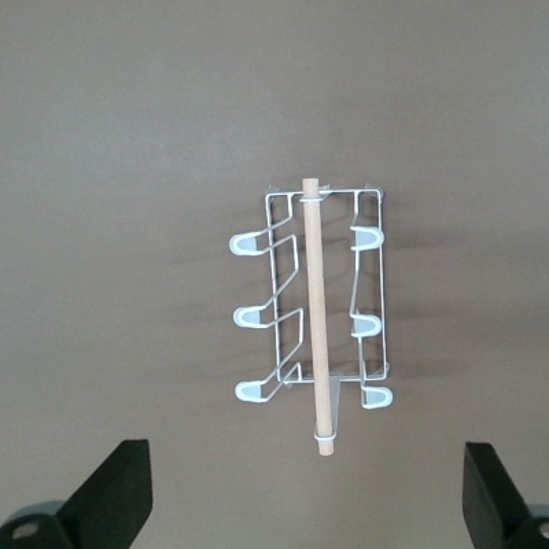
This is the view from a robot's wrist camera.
1. Please report the distance between the fingertips and the dowel at (310, 184).
About 31.2 centimetres.
